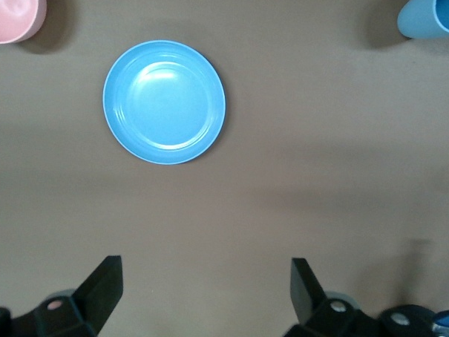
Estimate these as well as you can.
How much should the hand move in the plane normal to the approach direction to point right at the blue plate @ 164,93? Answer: 0.092m left, 0.132m up
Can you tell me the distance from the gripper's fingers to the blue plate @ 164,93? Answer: about 0.369m
